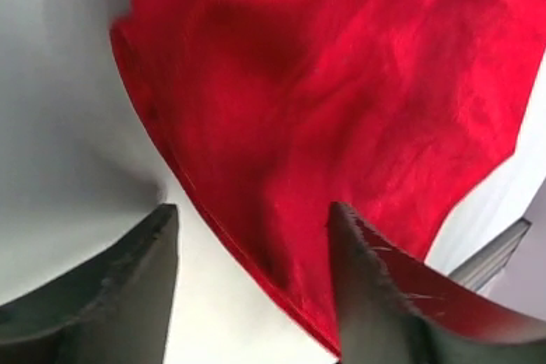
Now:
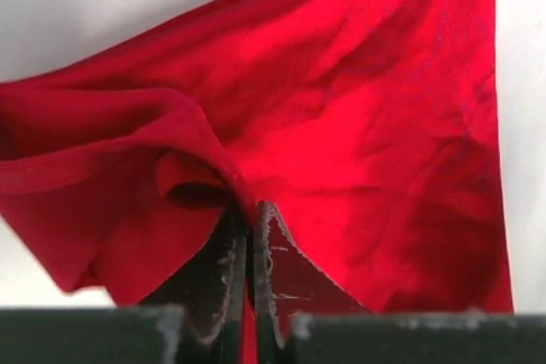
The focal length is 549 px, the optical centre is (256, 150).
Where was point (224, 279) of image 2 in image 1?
on the gripper
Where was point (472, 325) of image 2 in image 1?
on the gripper
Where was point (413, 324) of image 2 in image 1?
on the gripper
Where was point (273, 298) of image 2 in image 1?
on the gripper
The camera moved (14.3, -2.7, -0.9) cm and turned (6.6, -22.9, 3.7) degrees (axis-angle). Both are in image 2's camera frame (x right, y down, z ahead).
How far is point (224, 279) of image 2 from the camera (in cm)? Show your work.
In image 1: it moves with the camera, so can't triangulate
Estimated depth ≈ 9.2 cm
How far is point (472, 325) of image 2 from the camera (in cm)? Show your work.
In image 1: it moves with the camera, so can't triangulate
Estimated depth ≈ 3.4 cm
